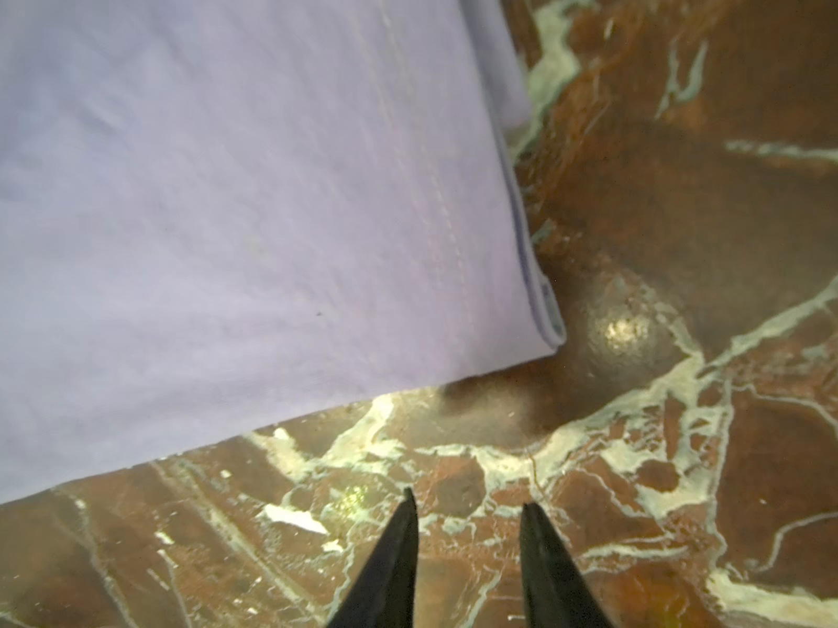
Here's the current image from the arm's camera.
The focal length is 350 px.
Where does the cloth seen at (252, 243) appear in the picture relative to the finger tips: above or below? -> Above.
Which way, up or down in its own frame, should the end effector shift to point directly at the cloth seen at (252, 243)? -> Up.
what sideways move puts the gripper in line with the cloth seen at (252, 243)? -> Left: 5.8 cm.
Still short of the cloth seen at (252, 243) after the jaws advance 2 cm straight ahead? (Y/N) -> Y.
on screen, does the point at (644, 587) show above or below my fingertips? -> Below.
